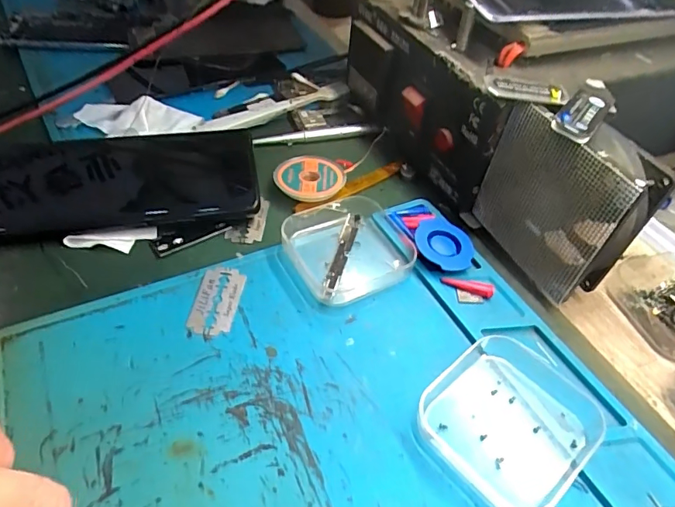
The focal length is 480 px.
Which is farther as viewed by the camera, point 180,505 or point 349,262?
point 349,262

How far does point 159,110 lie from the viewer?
347mm

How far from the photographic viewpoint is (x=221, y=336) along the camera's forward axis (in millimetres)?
237

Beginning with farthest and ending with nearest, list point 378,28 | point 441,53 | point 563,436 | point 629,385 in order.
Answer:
point 378,28, point 441,53, point 629,385, point 563,436

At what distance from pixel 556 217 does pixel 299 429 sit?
6.60 inches

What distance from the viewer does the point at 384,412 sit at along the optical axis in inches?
8.44

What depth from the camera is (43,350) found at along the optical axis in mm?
226

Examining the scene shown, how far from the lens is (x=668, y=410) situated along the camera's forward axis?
0.23m

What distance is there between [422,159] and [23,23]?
374mm

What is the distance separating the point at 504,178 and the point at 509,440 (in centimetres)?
13.9

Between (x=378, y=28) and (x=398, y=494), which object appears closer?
(x=398, y=494)

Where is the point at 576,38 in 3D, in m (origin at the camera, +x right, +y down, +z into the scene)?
(0.135, -0.121, 0.270)

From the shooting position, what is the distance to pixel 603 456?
8.04 inches

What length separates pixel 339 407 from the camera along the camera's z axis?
214 millimetres

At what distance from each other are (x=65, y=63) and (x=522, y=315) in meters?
0.39

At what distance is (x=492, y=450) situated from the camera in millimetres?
203

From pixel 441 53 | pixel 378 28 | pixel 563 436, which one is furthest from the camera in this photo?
pixel 378 28

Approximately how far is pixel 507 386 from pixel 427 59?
0.603 feet

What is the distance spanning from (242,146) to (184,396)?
0.609 feet

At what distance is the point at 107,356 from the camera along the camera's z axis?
22.7 centimetres

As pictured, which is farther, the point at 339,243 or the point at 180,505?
the point at 339,243

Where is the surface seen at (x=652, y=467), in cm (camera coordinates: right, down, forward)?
(13.5, 9.1, 20.4)

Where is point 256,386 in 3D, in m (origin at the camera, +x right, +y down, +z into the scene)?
(-0.037, 0.060, 0.219)
